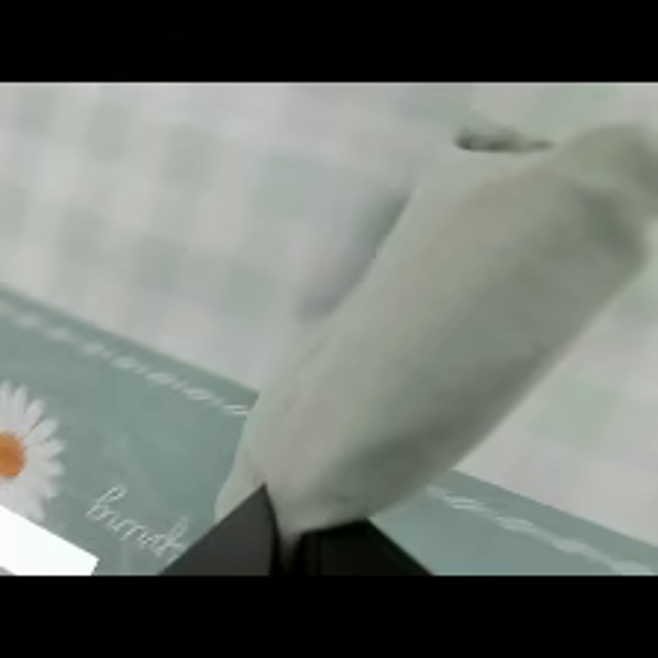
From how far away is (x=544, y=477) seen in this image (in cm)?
41.2

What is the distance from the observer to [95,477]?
559 mm

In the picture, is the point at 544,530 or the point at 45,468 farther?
the point at 45,468

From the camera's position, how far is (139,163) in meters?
0.507

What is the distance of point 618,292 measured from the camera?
383mm

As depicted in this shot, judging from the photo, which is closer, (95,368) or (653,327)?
(653,327)

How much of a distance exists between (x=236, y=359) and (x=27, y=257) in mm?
211

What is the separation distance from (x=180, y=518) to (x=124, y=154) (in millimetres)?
283

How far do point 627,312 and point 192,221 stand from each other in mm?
294

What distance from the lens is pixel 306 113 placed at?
44.6 centimetres

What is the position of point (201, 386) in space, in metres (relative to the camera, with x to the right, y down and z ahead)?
(-0.063, 0.015, 0.505)

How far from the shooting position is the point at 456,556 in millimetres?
441

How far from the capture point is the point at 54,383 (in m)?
0.564

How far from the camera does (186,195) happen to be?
49.3 cm

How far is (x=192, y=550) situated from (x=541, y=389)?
0.315m

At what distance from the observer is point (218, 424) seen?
502 mm

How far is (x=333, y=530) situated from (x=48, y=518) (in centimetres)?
48.9

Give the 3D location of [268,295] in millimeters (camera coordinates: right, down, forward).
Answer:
(-12, -50, 473)

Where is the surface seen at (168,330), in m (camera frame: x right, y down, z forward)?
(-0.089, -0.027, 0.512)

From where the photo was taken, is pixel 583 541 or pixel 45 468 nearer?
pixel 583 541

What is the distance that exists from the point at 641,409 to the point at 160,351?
0.329 metres
